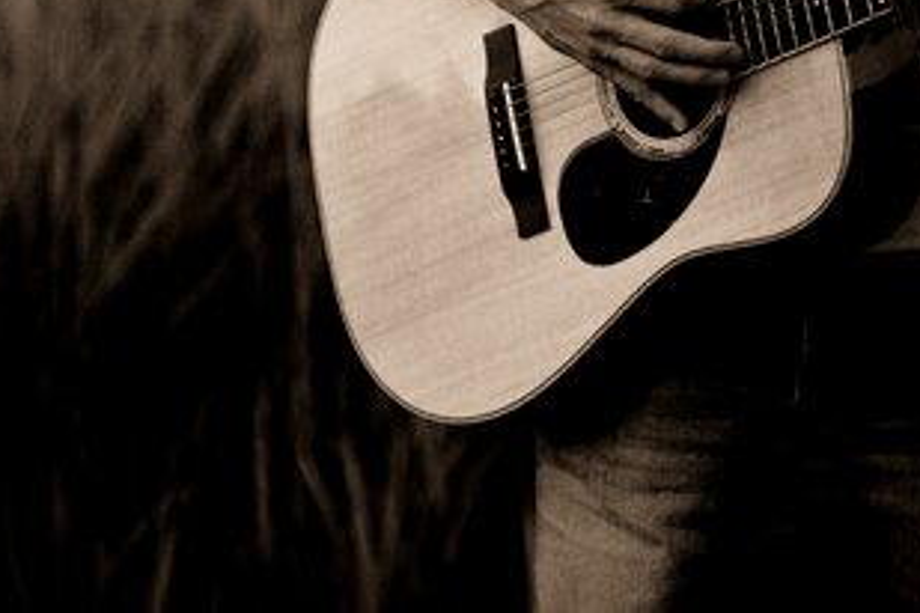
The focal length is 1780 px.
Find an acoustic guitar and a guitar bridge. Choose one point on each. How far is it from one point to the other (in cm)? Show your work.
Acoustic guitar: pixel (555, 147), depth ≈ 137.2 cm
Guitar bridge: pixel (513, 132), depth ≈ 140.1 cm
Offset in the image plane ≈ 3.1 cm
Depth offset = 140.1 − 137.2 = 2.9 cm
Distance = √(offset in the image plane² + depth offset²) = √(3.1² + 2.9²) = 4.2 cm
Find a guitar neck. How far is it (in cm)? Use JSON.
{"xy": [811, 4], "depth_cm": 121.8}
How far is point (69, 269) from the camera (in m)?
1.494
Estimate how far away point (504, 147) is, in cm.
140.7
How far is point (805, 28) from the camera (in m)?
1.220
